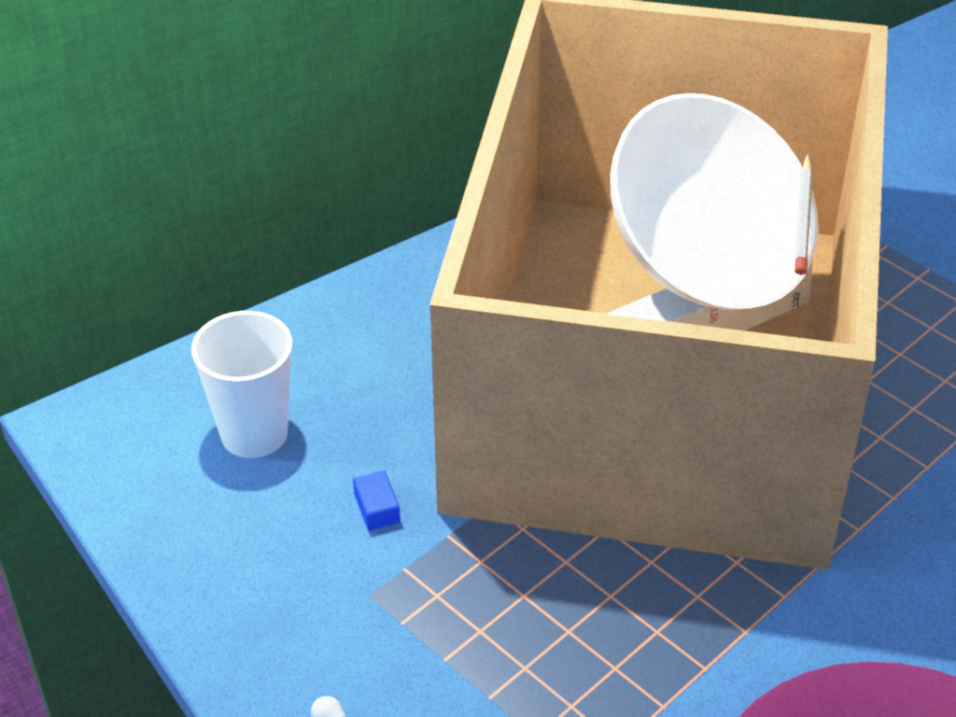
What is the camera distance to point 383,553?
1291 mm

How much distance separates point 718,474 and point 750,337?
13.2cm

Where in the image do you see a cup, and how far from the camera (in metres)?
(249, 400), 1.303 metres

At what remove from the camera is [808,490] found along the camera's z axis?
1.22 meters

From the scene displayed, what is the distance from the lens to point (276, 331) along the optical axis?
4.377 feet

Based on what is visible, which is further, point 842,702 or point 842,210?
point 842,210

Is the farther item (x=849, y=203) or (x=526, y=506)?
(x=849, y=203)

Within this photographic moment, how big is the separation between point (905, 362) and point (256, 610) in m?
0.58

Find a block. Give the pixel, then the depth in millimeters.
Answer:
(376, 500), 1301 millimeters

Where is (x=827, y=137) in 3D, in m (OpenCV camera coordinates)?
(0.303, -0.191, 1.475)

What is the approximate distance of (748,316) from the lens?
1.38 meters

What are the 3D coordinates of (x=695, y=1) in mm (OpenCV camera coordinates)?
(230, -376, 1795)

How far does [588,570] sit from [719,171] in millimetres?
352

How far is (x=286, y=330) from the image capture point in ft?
4.34

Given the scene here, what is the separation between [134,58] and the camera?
142.7 centimetres

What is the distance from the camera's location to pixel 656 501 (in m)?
1.26

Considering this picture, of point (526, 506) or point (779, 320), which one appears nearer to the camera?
point (526, 506)

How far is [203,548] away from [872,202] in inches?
22.13

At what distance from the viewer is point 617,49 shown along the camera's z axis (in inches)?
57.21
